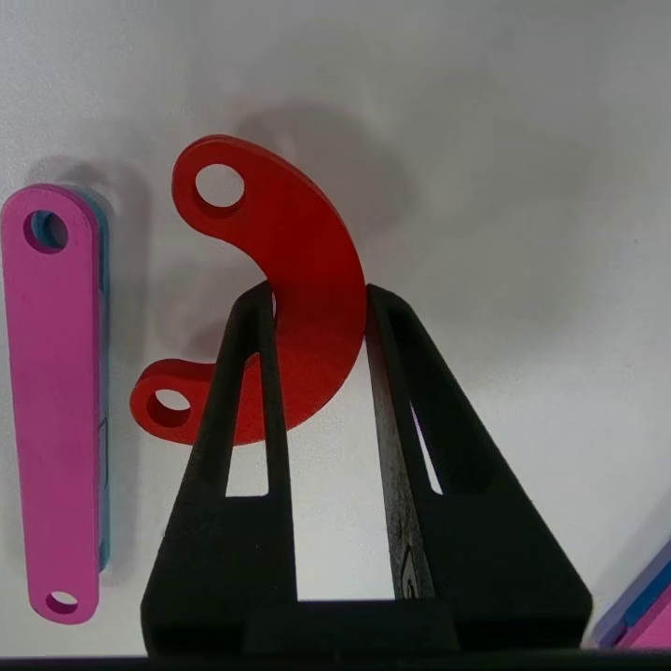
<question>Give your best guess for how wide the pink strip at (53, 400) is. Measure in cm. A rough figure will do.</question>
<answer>About 2 centimetres across.</answer>
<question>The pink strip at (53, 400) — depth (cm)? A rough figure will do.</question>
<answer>Its depth is about 14 centimetres.</answer>
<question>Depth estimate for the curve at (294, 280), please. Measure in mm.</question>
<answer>Its depth is about 121 millimetres.</answer>
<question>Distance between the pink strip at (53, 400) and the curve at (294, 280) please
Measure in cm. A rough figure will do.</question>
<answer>~7 centimetres</answer>
